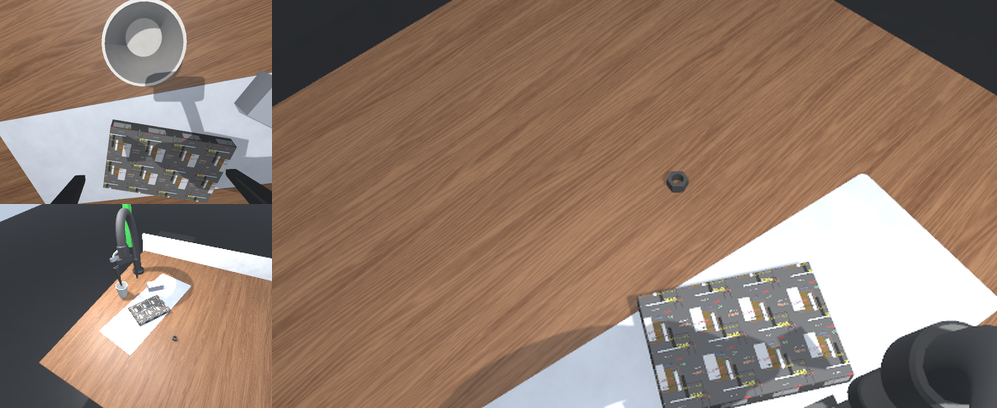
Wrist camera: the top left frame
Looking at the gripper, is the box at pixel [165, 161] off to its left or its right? Right
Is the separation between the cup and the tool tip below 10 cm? No
